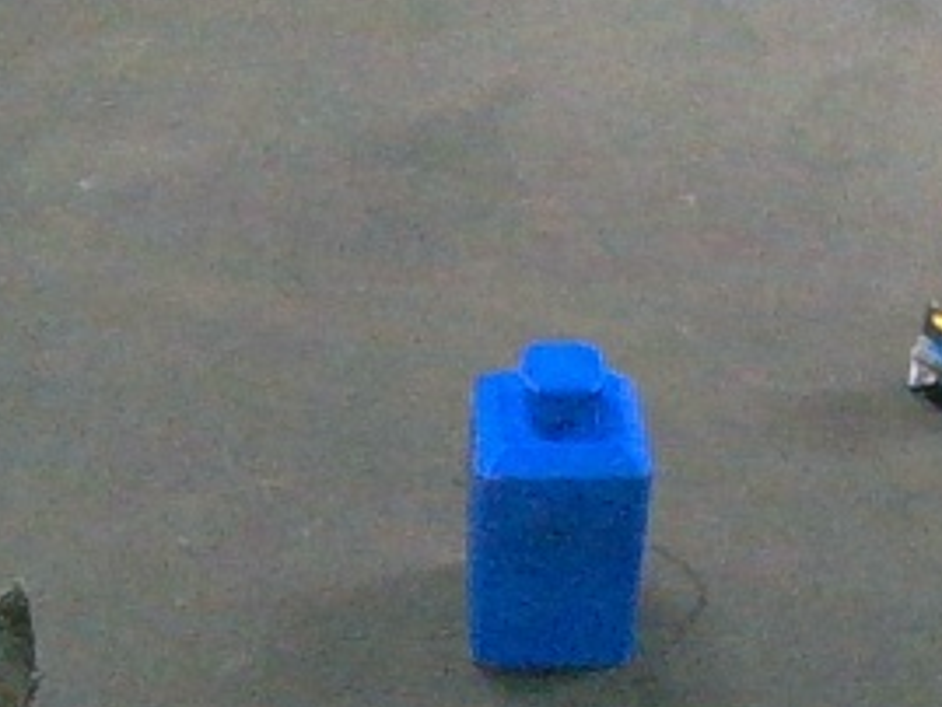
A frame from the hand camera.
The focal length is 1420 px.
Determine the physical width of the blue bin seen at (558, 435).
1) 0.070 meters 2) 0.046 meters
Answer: 2
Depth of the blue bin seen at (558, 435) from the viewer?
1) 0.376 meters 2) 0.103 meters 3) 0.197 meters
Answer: 1
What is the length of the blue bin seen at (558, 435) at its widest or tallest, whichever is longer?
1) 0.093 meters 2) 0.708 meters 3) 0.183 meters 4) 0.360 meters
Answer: 1
